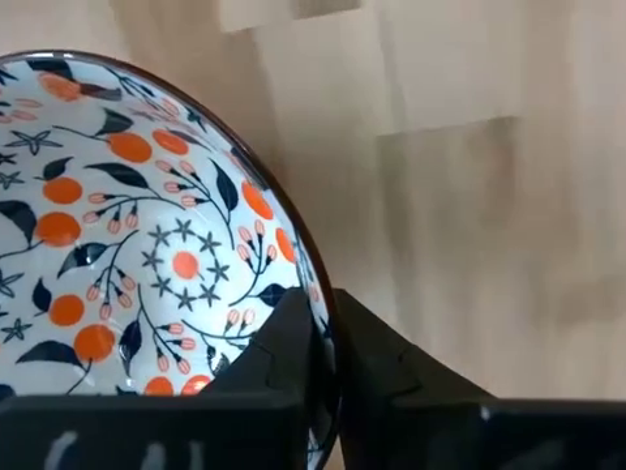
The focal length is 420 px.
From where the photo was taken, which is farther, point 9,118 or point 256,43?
point 256,43

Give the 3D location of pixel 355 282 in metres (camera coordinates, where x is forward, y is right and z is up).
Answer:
(0.160, 0.016, -0.018)

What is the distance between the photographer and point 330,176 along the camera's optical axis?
154 mm

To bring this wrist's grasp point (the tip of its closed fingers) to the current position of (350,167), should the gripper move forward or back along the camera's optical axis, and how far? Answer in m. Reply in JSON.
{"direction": "forward", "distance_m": 0.043}

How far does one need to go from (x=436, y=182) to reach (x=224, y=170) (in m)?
0.08

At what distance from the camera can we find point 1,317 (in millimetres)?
134

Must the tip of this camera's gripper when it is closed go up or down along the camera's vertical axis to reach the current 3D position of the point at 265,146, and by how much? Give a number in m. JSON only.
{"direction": "up", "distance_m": 0.052}

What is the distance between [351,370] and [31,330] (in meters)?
0.12

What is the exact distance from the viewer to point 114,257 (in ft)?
0.48

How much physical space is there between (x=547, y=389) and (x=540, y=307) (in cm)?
3.3

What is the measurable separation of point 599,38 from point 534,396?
12.9 centimetres

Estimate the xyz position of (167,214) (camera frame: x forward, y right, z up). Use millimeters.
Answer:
(143, -51, 7)

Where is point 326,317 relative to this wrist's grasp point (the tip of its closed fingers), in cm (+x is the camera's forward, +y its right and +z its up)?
(-2.4, 0.0, 0.3)

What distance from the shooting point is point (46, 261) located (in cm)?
14.1

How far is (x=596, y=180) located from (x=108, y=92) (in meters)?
0.16

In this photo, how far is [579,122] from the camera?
15.0 centimetres

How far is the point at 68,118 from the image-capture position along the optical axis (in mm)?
117

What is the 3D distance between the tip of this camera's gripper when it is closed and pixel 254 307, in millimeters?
34

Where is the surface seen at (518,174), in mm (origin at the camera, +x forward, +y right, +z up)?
(153, 72, 21)

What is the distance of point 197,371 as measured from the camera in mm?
141

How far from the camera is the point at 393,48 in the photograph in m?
0.15

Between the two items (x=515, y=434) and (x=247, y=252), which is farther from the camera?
(x=247, y=252)

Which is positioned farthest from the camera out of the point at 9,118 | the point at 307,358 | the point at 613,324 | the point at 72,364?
the point at 613,324

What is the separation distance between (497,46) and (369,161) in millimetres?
57

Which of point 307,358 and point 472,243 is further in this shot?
point 472,243

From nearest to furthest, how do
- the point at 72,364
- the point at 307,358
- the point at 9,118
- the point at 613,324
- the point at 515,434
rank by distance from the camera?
the point at 515,434, the point at 307,358, the point at 9,118, the point at 72,364, the point at 613,324

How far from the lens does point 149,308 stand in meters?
0.15
